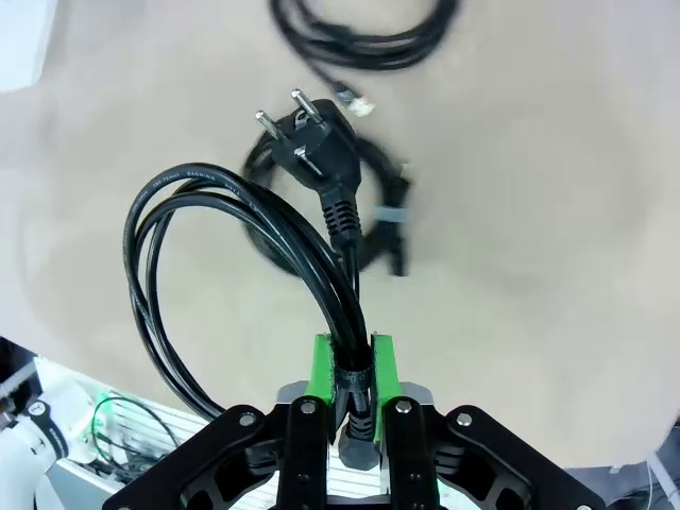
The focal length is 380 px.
Which of the two, point (406,461) or point (623,69), is further from the camera?
Options: point (623,69) | point (406,461)
point (623,69)

Which of the two, point (100,396) or point (585,87), is further from the camera?
Options: point (100,396) | point (585,87)
point (100,396)

Which of the two, point (432,87) or point (559,334), is further from the camera?
Options: point (559,334) | point (432,87)
point (559,334)

What's the distance between point (585,87) and point (100,396)?
Options: 35.4 inches | 65.5 inches
35.4 inches

Based on this photo, what's the distance between point (432,87) and point (406,461)?
Options: 23.9 inches | 11.1 inches
11.1 inches

distance from point (623,69) to point (559,334)?
Options: 10.2 inches | 14.3 inches
10.2 inches

